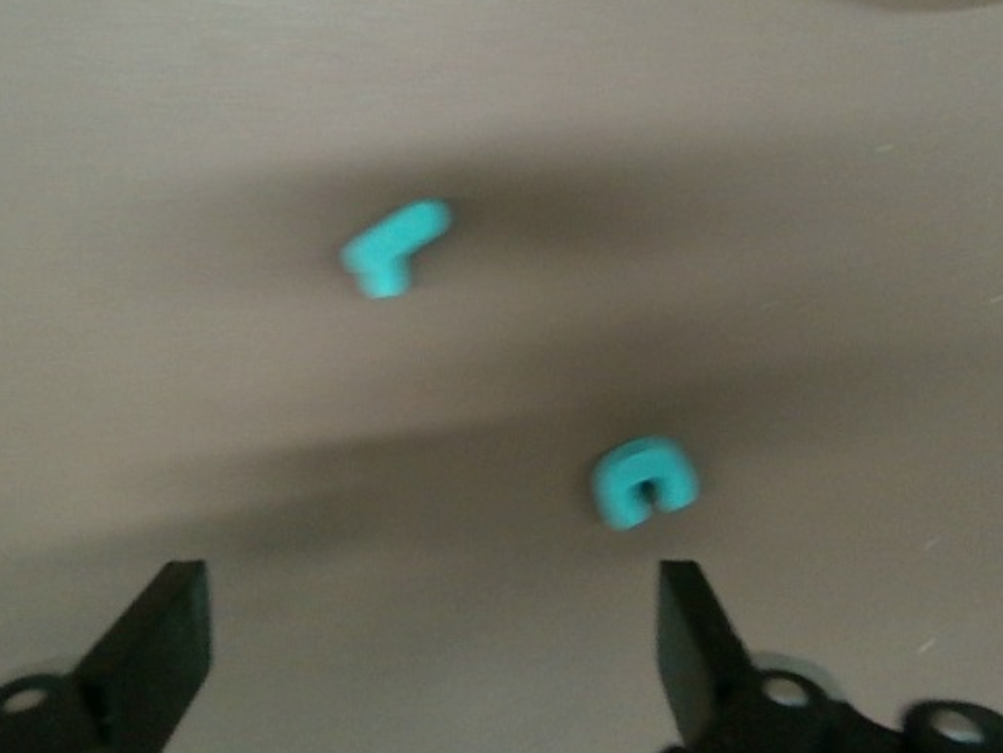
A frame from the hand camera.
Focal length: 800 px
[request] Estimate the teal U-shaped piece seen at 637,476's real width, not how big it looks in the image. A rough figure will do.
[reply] 0.03 m
